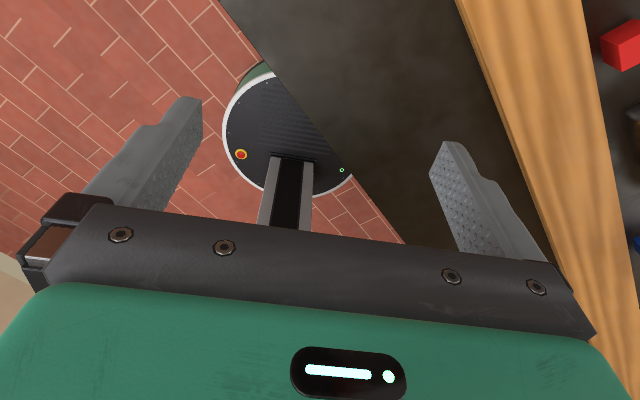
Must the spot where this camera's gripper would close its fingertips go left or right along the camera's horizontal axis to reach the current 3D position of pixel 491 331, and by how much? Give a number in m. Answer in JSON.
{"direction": "right", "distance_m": 0.032}

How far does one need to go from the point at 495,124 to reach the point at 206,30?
1.17 meters

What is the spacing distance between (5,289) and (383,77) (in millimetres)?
2905

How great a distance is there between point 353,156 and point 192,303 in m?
0.67

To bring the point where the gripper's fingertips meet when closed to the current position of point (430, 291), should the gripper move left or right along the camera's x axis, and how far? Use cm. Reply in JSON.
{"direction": "right", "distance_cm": 2.2}

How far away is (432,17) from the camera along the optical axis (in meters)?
0.55

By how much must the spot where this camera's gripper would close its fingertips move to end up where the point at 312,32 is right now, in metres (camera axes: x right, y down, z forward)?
(-0.014, -0.248, 0.406)

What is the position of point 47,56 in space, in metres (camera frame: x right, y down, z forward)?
(-1.129, -0.595, 1.426)

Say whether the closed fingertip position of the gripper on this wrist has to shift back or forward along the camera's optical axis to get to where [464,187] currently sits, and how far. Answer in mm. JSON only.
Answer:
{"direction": "back", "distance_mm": 27}

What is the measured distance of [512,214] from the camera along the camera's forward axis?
12.4cm

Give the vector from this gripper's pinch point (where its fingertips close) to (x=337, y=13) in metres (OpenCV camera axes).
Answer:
(0.026, -0.269, 0.387)

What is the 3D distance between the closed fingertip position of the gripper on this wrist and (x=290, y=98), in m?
1.14

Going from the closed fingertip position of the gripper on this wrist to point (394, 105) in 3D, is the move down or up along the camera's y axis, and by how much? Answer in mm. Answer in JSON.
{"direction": "up", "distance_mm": 149}

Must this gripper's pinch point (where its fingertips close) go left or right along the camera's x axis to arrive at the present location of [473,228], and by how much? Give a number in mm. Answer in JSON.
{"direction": "right", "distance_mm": 55}

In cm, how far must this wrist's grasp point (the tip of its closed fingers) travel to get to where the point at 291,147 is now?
123.1

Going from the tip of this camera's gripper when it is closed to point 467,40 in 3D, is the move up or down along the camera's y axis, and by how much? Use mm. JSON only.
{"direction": "up", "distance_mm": 237}

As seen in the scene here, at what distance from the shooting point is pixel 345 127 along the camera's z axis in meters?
0.68

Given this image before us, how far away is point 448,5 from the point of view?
540mm

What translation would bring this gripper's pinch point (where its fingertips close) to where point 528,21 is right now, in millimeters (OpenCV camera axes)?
(306, -235, 346)

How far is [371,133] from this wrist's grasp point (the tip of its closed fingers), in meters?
0.54
